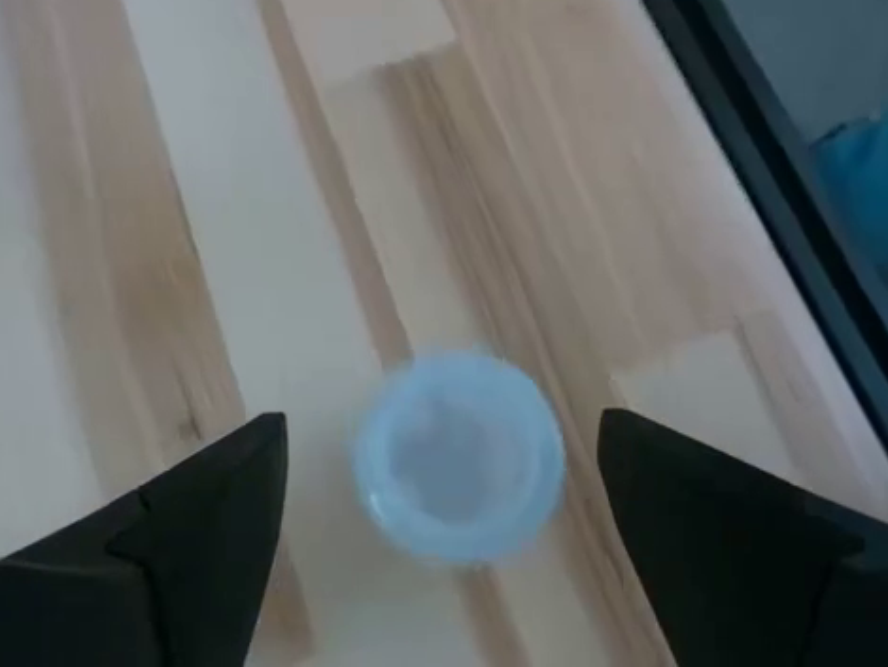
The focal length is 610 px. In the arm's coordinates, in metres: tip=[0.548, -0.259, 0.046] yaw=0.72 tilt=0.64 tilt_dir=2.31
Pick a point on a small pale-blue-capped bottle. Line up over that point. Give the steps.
Small pale-blue-capped bottle: pixel (460, 458)
Where the gripper would land: (434, 458)
Offset right in the picture ≈ 0.006 m
Offset up in the picture ≈ 0.000 m
Picture right, in the arm's axes = (cos(yaw), sin(yaw)) = (cos(0.72), sin(0.72)) = (0.752, 0.659)
Picture up, in the arm's axes = (-sin(yaw), cos(yaw)) = (-0.659, 0.752)
Move = offset right × picture right + offset up × picture up = 0.006 × (0.752, 0.659) + 0.000 × (-0.659, 0.752) = (0.005, 0.004) m
Goal = tip + move = (0.548, -0.259) + (0.005, 0.004) = (0.553, -0.255) m
Distance to move = √(0.005² + 0.004²) = 0.006 m
Lined up before moving (within 0.02 m)? 0.006 < 0.02, so yes
